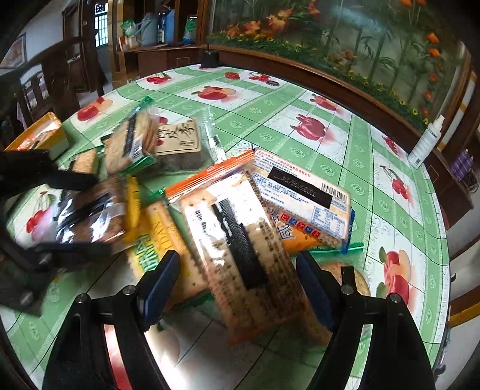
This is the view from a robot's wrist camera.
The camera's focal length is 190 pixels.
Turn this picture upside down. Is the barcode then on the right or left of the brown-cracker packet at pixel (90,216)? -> left
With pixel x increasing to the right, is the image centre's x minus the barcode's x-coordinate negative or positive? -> negative
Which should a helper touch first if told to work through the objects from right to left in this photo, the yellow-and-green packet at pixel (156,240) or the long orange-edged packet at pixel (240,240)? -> the long orange-edged packet
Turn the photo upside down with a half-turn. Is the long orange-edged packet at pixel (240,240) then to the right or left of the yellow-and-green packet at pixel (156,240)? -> left
